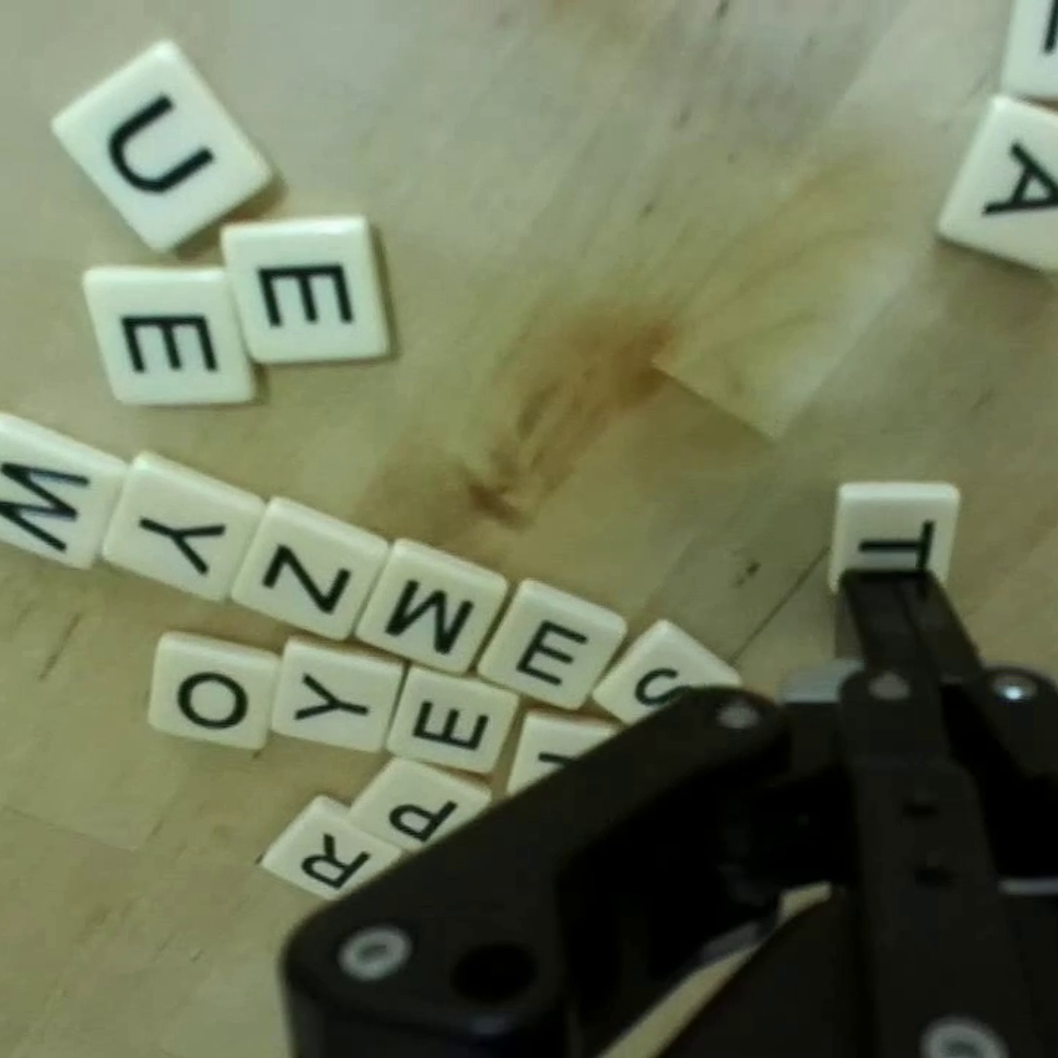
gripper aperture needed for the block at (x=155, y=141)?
0.7 inches wide.
